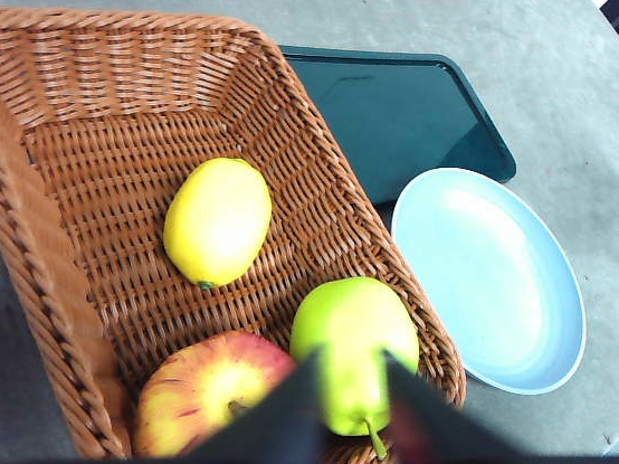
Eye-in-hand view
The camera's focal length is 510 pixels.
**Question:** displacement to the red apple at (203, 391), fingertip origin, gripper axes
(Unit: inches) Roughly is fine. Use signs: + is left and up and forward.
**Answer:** 2, -2, 3

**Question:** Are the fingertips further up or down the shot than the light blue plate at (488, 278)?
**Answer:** Down.

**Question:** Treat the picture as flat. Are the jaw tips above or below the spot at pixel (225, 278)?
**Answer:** Below.

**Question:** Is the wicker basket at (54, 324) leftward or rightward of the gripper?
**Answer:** left

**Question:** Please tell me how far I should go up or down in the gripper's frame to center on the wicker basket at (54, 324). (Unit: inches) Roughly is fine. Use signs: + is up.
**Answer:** -1

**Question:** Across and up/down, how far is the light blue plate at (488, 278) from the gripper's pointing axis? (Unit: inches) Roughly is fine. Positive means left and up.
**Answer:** -5, -4

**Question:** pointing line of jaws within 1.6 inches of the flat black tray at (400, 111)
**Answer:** No.

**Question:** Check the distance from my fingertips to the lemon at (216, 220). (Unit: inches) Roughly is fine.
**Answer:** 7

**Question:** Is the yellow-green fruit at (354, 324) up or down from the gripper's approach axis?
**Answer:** down

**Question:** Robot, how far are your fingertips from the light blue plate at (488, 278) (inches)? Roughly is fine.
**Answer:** 13

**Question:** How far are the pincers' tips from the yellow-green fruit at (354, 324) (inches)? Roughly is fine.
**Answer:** 5

